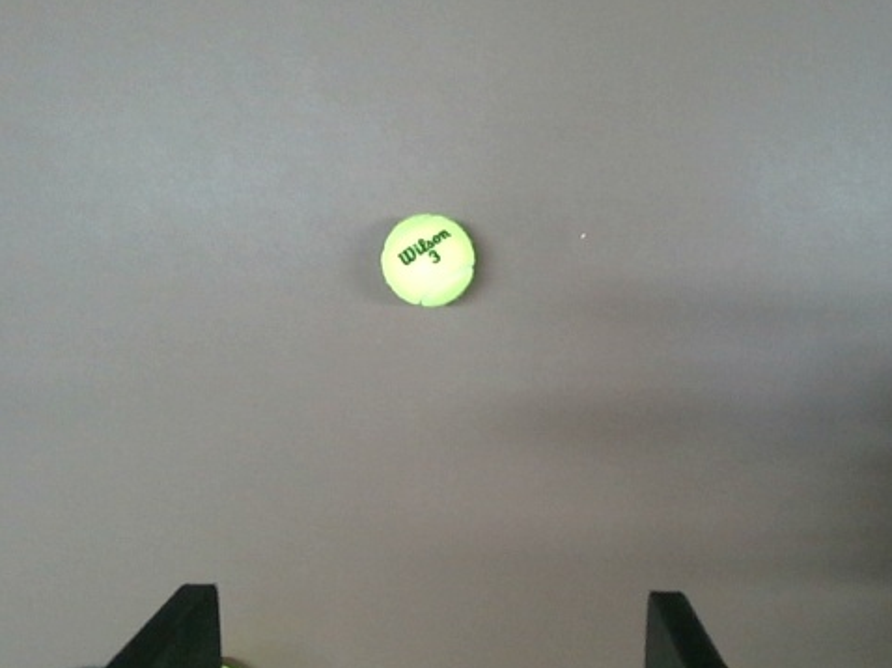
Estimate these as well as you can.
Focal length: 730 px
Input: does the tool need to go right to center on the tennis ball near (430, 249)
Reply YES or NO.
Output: NO
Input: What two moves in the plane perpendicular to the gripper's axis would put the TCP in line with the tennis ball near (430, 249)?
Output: left: 2.6 cm, up: 10.9 cm
